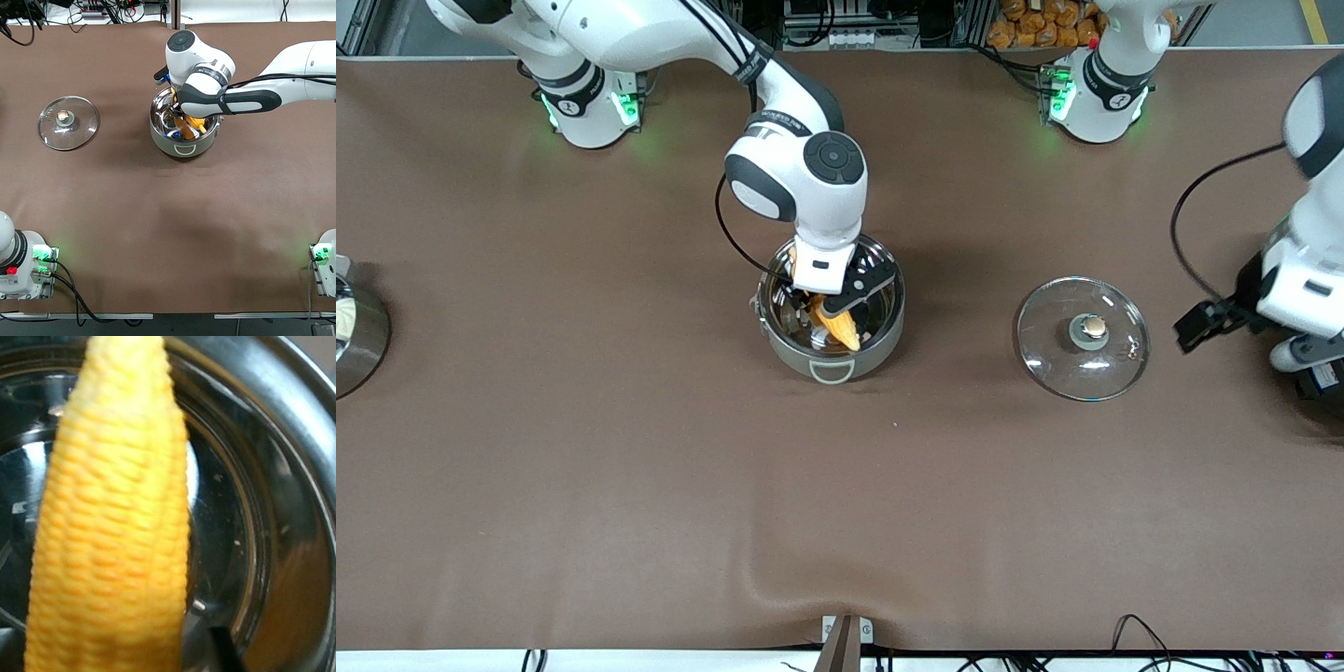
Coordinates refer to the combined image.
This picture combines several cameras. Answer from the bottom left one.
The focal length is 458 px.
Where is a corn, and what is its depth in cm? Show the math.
Location: (111, 534)
Edge pixels: (37, 519), (189, 530)
Size in the image = sqrt((189 - 37)^2 + (530 - 519)^2) = 152 px
True size ≈ 4.7 cm
Depth = focal length * true size / size in the image = 458 * 4.7 / 152 = 14.2 cm
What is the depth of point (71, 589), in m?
0.134
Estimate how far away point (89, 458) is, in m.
0.130
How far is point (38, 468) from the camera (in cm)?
24.4
